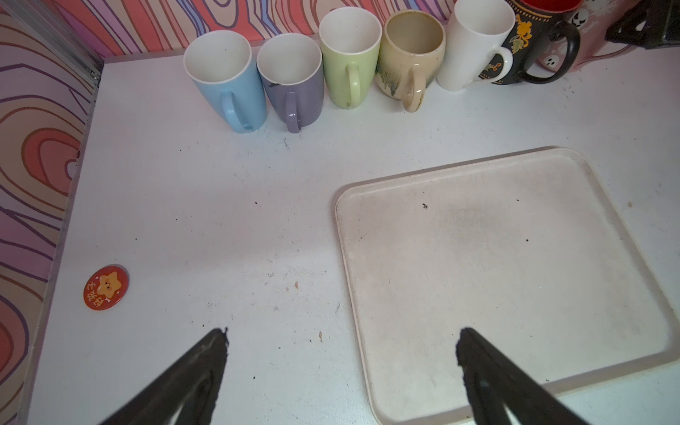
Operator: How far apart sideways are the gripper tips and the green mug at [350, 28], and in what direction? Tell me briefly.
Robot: 1.7 cm right.
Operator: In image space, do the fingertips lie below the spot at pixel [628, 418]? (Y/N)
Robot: N.
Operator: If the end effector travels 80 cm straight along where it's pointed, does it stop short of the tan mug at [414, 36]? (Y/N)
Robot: N
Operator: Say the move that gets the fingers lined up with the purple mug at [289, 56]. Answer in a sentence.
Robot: That's 7.1 cm left and 11.7 cm up.
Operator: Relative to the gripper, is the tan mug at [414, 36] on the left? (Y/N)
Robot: N
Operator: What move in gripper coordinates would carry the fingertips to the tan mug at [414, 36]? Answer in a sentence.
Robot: You'd move 11.4 cm right, 14.4 cm up and 36.5 cm forward.
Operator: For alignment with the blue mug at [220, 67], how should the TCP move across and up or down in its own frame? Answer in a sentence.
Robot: Shift 16.3 cm left and 10.4 cm up.
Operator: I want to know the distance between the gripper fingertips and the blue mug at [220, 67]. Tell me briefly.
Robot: approx 37.0 cm
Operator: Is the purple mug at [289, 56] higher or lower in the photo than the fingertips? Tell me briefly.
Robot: In the photo, the purple mug at [289, 56] appears higher than the fingertips.
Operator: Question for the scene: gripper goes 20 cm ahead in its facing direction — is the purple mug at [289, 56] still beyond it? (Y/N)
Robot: Y
